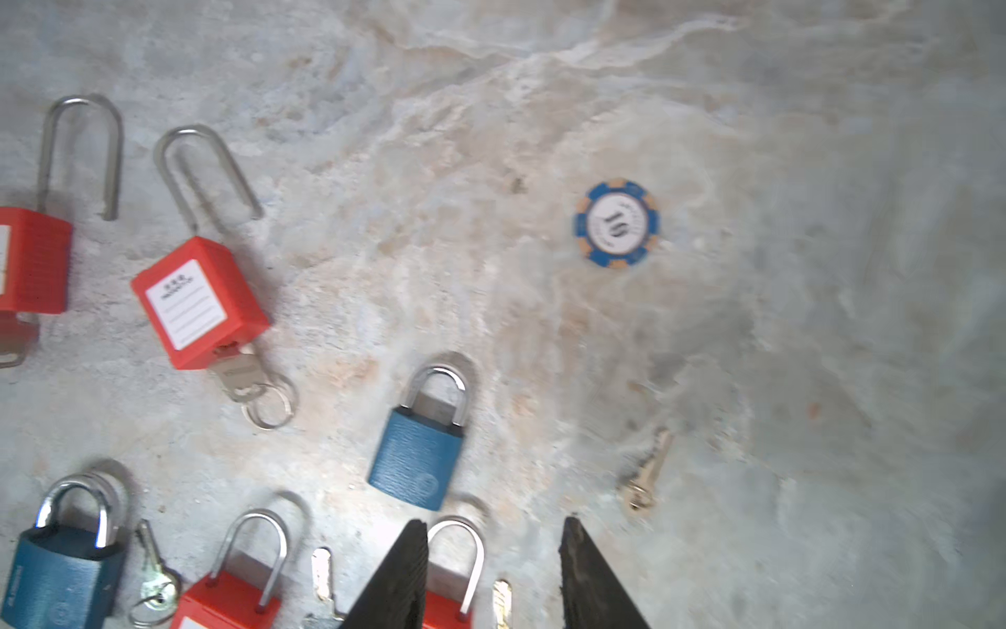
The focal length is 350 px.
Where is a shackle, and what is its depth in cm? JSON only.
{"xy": [260, 514], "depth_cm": 16.8}
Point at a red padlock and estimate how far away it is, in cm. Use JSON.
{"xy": [221, 604], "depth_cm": 16.3}
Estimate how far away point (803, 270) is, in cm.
17.1
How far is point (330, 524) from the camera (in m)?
0.18
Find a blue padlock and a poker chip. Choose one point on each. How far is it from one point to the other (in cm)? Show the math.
Blue padlock: at (421, 444), depth ≈ 16.4 cm
Poker chip: at (616, 221), depth ≈ 17.2 cm
Difference in the image plane ≈ 13.6 cm
Depth difference = 17.2 - 16.4 = 0.8 cm
Straight-line distance = √(difference in the image plane² + depth difference²) = √(13.6² + 0.8²) = 13.6 cm
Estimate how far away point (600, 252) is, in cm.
17.2
